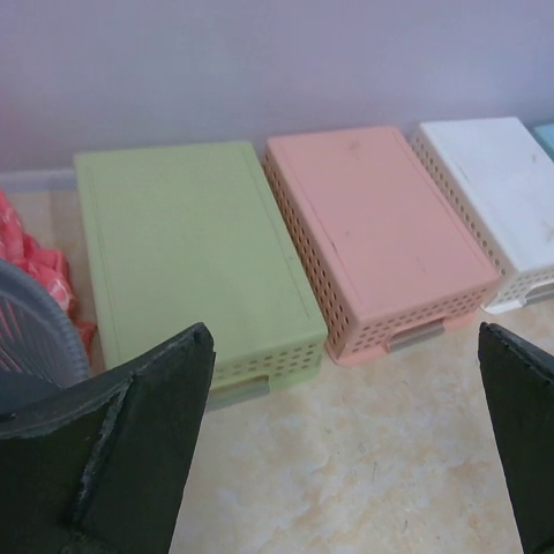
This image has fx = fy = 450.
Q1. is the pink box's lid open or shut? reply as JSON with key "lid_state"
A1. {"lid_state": "shut"}

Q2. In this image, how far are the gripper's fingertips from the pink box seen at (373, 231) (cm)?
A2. 36.7 centimetres

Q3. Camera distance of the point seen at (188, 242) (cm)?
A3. 44.1 centimetres

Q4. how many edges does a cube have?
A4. 12 edges

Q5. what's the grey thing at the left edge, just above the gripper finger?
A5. slatted grey plastic basket

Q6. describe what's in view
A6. A row of lidded plastic storage boxes in green, pink and white sits on a marbled tile floor against a pale wall, with a grey basket and some red material at the left and dark gripper fingers in the foreground.

